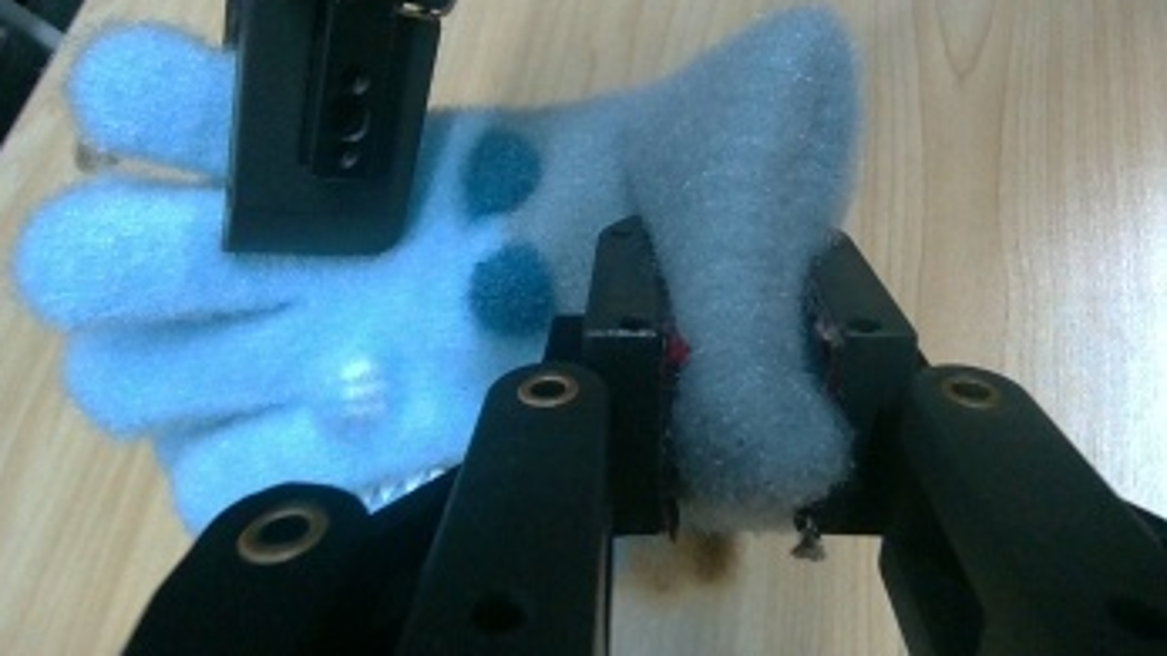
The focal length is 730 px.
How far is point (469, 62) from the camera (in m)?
0.29
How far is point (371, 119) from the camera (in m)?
0.10
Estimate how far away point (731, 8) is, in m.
0.25
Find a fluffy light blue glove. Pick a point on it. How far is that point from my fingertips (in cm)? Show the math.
Where the fingertips would meet: at (715, 294), depth: about 11.2 cm
Fluffy light blue glove: at (300, 368), depth: about 12.3 cm
Forward = object depth - fingertip depth = 12.3 - 11.2 = 1.1 cm
Right of the fingertips: about -6.9 cm
Down from the fingertips: about 1.3 cm
Straight-line distance = sqrt(forward^2 + right^2 + down^2) = sqrt(1.1^2 + (-6.9)^2 + 1.3^2) = 7.1 cm
